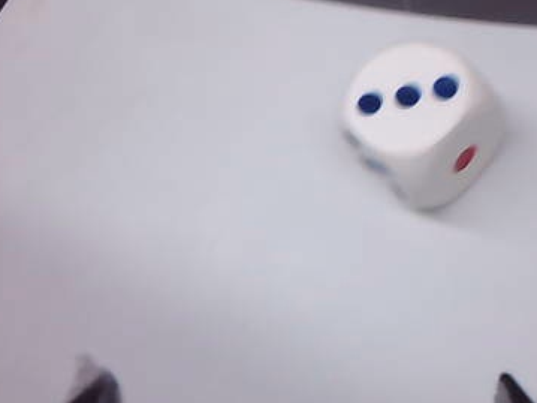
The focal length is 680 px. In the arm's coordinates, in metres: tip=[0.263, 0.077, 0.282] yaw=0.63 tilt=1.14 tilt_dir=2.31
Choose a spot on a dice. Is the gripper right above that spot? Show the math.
Dice: pixel (424, 120)
Where the gripper would land: below the picture
Offset right in the picture ≈ -0.021 m
Offset up in the picture ≈ 0.202 m
Picture right, in the arm's axes = (cos(yaw), sin(yaw)) = (cos(0.63), sin(0.63)) = (0.808, 0.589)
Picture up, in the arm's axes = (-sin(yaw), cos(yaw)) = (-0.589, 0.808)
Move = offset right × picture right + offset up × picture up = -0.021 × (0.808, 0.589) + 0.202 × (-0.589, 0.808) = (-0.136, 0.151) m
Goal = tip + move = (0.263, 0.077) + (-0.136, 0.151) = (0.127, 0.228) m
Distance to move = √((-0.136)² + 0.151²) = 0.203 m
Lined up (within 0.02 m)? 0.203 ≥ 0.02, so no
